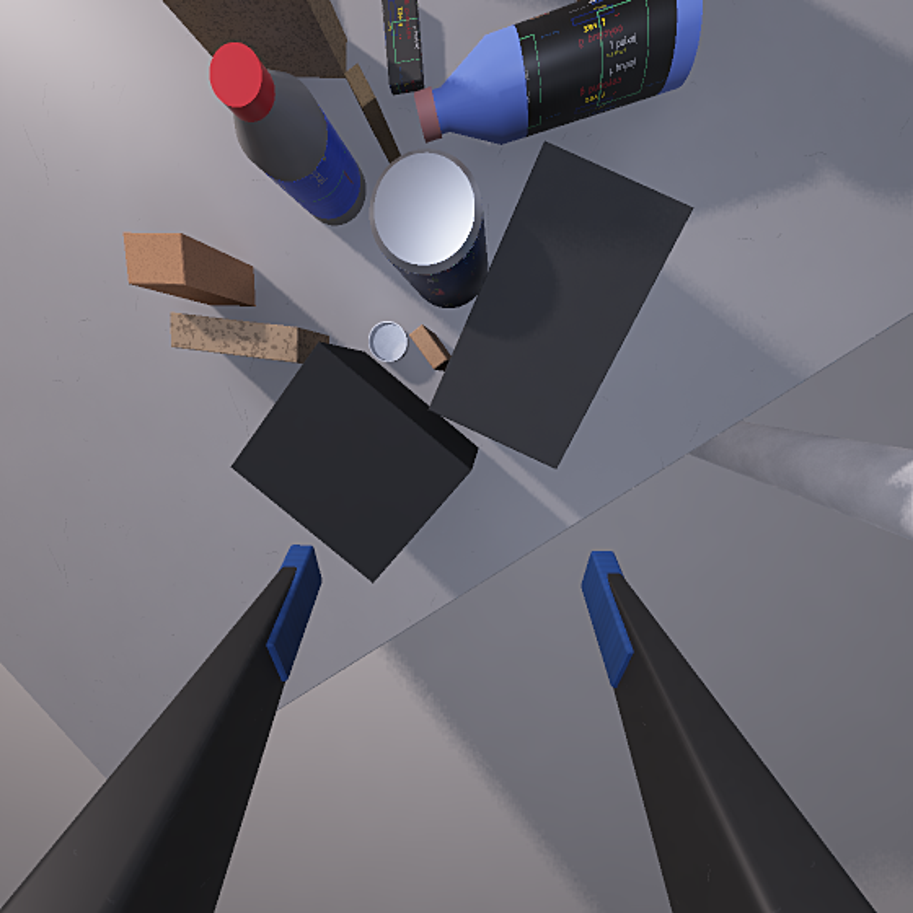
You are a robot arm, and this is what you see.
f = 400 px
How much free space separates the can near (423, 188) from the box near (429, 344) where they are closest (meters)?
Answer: About 0.02 meters.
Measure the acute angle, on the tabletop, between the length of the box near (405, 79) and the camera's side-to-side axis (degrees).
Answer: About 86°.
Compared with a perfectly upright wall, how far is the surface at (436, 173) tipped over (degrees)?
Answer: About 90°.
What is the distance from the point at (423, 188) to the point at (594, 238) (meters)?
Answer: About 0.11 meters.
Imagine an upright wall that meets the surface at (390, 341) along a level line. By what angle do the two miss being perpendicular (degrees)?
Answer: About 0°.
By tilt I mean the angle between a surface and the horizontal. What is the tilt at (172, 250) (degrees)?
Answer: About 0°.
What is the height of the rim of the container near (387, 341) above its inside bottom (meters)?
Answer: About 0.01 meters.
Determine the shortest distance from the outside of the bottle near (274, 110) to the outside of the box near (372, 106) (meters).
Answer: About 0.02 meters.
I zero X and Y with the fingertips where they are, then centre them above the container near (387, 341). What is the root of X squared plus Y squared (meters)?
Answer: About 0.13 meters.
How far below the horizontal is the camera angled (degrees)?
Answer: About 78°.
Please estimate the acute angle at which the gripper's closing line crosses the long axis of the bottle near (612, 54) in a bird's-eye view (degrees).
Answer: About 14°.
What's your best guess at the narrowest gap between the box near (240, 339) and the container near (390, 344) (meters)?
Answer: About 0.04 meters.
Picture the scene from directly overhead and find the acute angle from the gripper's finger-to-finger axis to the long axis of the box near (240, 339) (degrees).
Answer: About 6°.
